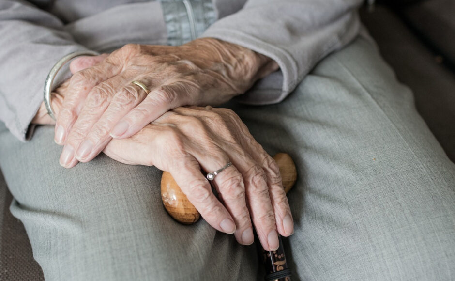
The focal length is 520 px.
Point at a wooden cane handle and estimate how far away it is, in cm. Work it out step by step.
Pixel: (189, 210)
Edges: (164, 204), (295, 168)
Size in pixels = √((295 − 164)² + (204 − 168)²) = 136 px
Physical size ≈ 9.6 cm
Depth = focal length × physical size / size in pixels = 520 × 9.6 / 136 = 36.7 cm
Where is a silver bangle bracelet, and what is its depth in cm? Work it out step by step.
Pixel: (54, 72)
Edges: (44, 103), (79, 51)
Size in pixels = √((79 − 44)² + (103 − 51)²) = 63 px
Physical size ≈ 5.0 cm
Depth = focal length × physical size / size in pixels = 520 × 5.0 / 63 = 41.3 cm
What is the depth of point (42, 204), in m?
0.385
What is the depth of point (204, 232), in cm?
36.9
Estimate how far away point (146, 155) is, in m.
0.369
